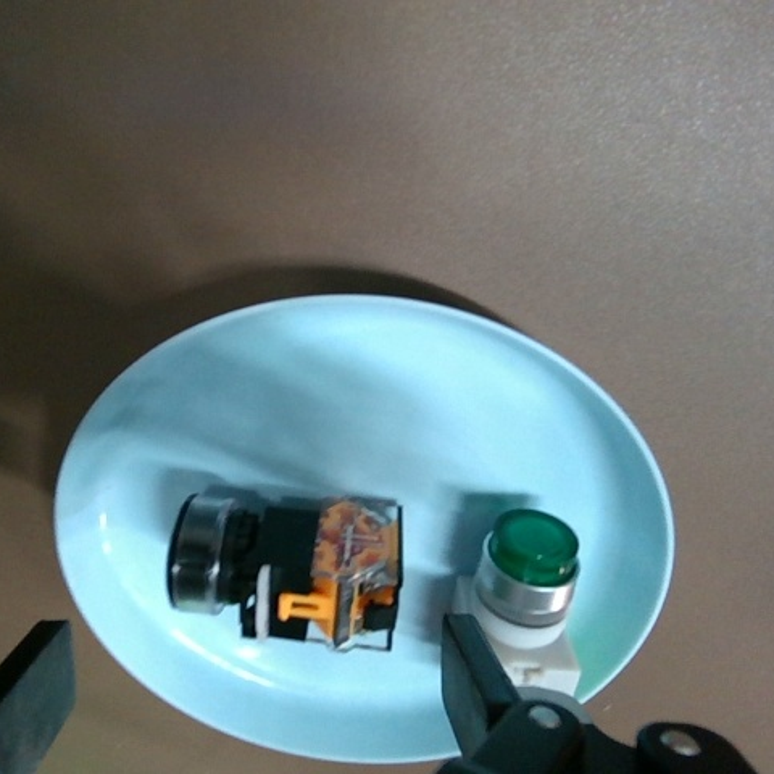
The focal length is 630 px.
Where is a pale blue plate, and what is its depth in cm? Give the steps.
Pixel: (429, 407)
Endpoints: (57, 528), (671, 528)
Size in pixels = 671 − 57 = 614 px
True size ≈ 17.8 cm
Depth = focal length × true size ÷ size in pixels = 630 × 17.8 ÷ 614 = 18.3 cm
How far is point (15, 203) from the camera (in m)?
0.16
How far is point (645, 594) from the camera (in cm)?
18.5
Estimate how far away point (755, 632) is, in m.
0.21
